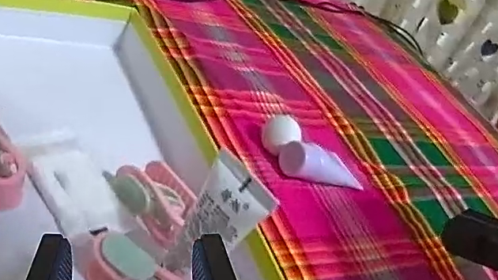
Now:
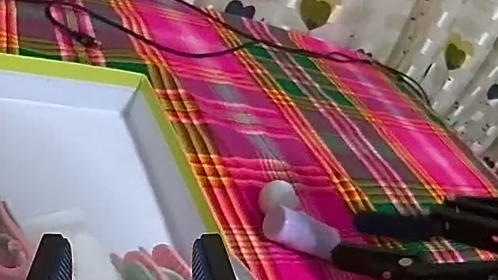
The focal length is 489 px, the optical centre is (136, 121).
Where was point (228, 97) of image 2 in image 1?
[219, 37]
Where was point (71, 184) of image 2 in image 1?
[63, 109]
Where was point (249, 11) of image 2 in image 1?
out of view
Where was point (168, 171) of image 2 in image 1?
[159, 94]
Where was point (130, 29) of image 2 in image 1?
out of view
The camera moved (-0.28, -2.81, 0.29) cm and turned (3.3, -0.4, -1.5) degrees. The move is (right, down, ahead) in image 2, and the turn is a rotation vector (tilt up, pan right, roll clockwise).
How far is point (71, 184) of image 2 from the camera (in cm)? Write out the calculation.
In image 1: (63, 109)
Lens distortion: small
Without the rotation = (63, 109) rotated by (-3.3, 0.4, 1.5) degrees = (66, 135)
Shift in y = 135 − 184 = -49 px
Pixels from centre = 135 − 121 = 14 px
Depth = (focal length × move down − pixels from centre × move ahead) / shift = (489 × (-2.81) − 14 × 0.29) / (-49) = (-1374.09 − 4.06) / (-49) = -1378.15 / (-49) = 28.1 cm
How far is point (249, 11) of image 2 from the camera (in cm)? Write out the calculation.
In image 1: out of view, so can't triangulate
Depth ≈ 67.6 cm
